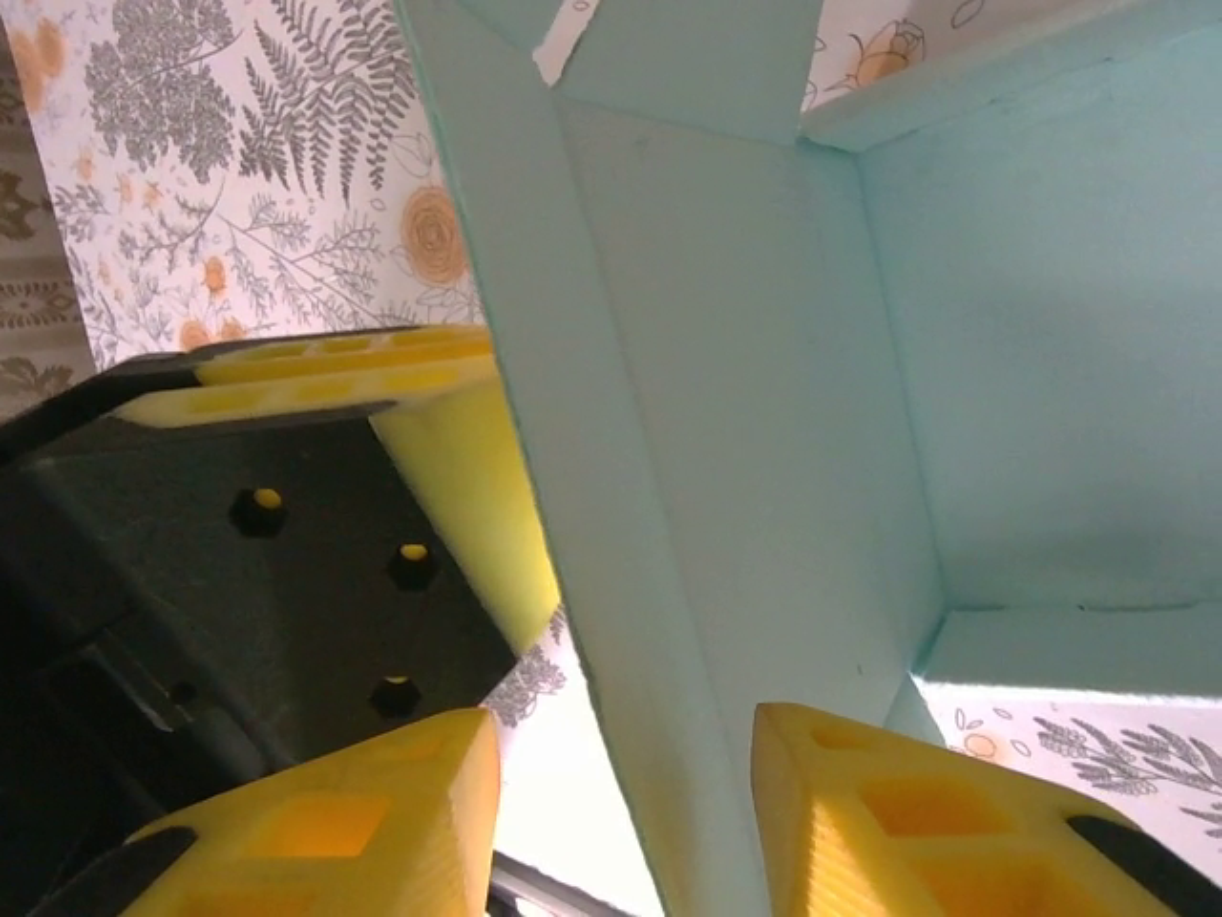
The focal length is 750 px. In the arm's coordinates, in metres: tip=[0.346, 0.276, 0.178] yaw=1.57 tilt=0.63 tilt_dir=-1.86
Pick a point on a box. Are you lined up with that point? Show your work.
Box: pixel (1032, 344)
Going straight down, the gripper lands at: (925, 456)
Offset right in the picture ≈ 0.024 m
Offset up in the picture ≈ 0.034 m
Picture right, in the arm's axes = (cos(yaw), sin(yaw)) = (cos(1.57), sin(1.57)) = (0.001, 1.000)
Picture up, in the arm's axes = (-sin(yaw), cos(yaw)) = (-1.000, 0.001)
Move = offset right · picture right + offset up · picture up = 0.024 · (0.001, 1.000) + 0.034 · (-1.000, 0.001) = (-0.034, 0.024) m
Target = tip + move = (0.346, 0.276) + (-0.034, 0.024) = (0.312, 0.300) m
Length of the move = √((-0.034)² + 0.024²) = 0.042 m
Lined up (within 0.02 m)? 0.042 ≥ 0.02, so no
